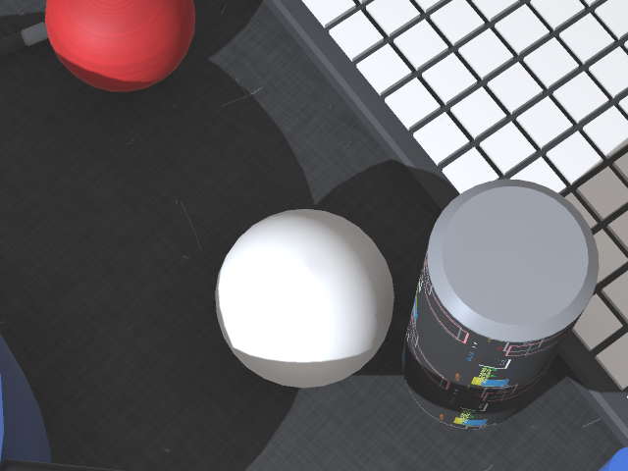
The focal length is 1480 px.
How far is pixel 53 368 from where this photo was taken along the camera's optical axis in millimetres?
579

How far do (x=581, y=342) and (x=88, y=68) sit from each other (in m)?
0.219

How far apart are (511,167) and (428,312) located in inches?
5.16

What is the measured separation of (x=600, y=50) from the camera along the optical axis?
60.8 cm

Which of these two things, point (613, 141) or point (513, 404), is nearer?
point (513, 404)

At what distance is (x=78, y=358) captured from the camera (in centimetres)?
58.1

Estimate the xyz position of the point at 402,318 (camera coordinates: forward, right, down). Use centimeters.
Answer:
(58.7, 3.5, 3.3)

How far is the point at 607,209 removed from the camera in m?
0.585

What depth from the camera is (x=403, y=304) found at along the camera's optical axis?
0.589m

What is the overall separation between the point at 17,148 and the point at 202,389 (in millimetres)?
128

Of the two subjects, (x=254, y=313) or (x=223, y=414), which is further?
(x=223, y=414)

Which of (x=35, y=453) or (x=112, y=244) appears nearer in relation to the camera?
(x=35, y=453)

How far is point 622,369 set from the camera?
0.563 meters

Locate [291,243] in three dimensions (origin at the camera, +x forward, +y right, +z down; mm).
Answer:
(529, -8, 3)

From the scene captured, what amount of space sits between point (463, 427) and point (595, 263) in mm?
130

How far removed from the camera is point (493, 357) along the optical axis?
46.9 centimetres

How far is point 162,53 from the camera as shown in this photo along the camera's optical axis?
0.583 m

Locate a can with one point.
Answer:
(496, 300)
